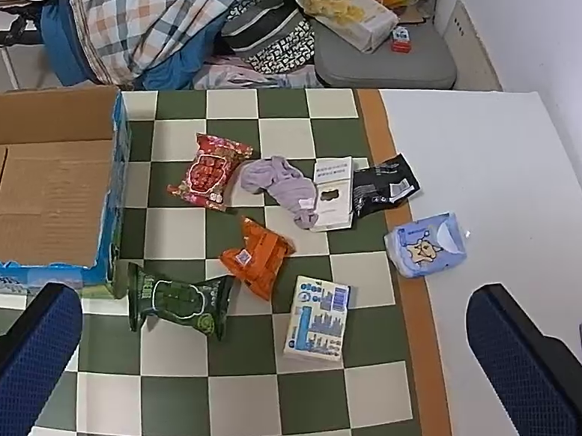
* **the black pouch at 384,180 width (real):** 7 cm
* **the orange packet at 258,257 z-depth:** 55 cm
* **distance from camera to the crumpled lilac cloth at 285,186:** 62 cm
* **farther from viewpoint the green packet at 180,301 vs the black pouch at 384,180:** The black pouch
* **the white card at 335,194–the pale blue wipes pack at 426,246 distance:** 14 cm
